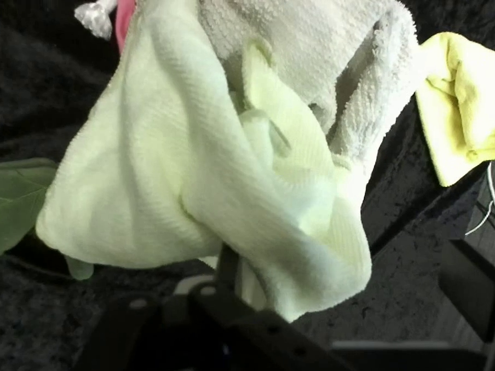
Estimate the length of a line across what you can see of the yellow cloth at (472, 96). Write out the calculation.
Real span: about 15.0 cm
Edge pixels: (470, 170), (474, 42)
Span in pixels = sqrt((474 - 470)^2 + (170 - 42)^2) = 128 px
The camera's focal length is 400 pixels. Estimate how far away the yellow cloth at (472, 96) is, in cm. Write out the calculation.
Depth = focal length * real span / span in pixels = 400 * 15.0 / 128 = 46.9 cm
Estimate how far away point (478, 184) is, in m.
0.520
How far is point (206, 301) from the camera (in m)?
0.112
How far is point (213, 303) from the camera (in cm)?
11.0
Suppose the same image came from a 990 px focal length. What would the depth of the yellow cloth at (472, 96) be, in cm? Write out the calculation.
Depth = focal length * real span / span in pixels = 990 * 15.0 / 128 = 116.0 cm
